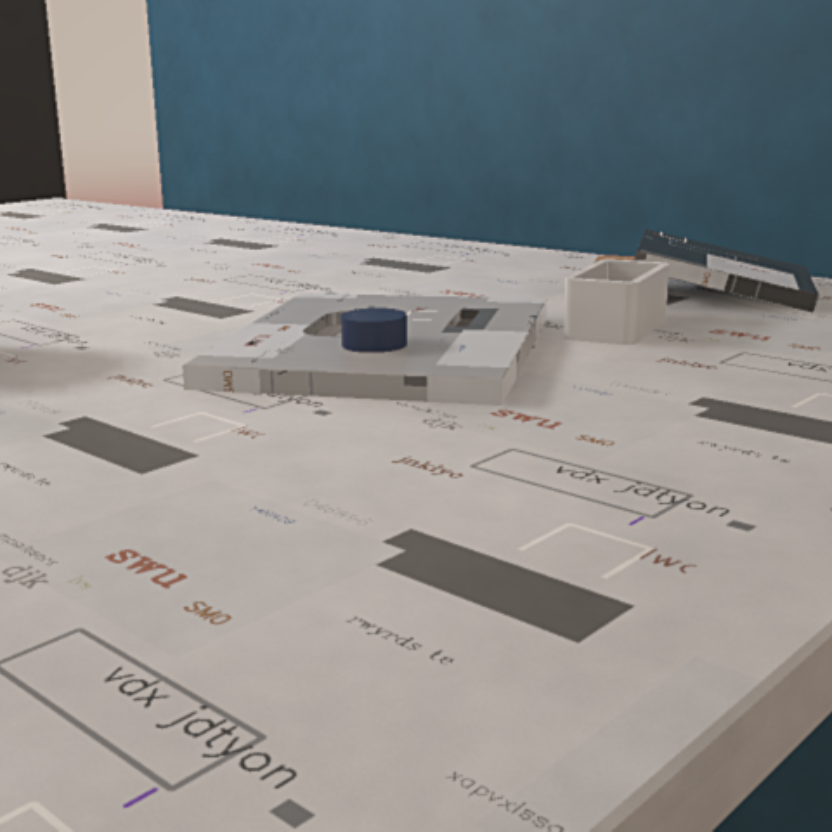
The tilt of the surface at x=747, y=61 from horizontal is 90°.
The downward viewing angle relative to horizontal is 17°.
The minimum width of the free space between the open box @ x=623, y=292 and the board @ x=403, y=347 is 1.5 centimetres.
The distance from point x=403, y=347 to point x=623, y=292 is 12.8 centimetres.
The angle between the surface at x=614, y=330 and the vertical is 0°.
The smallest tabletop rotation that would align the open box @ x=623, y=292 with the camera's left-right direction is 63°.
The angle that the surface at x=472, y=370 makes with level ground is 1°.
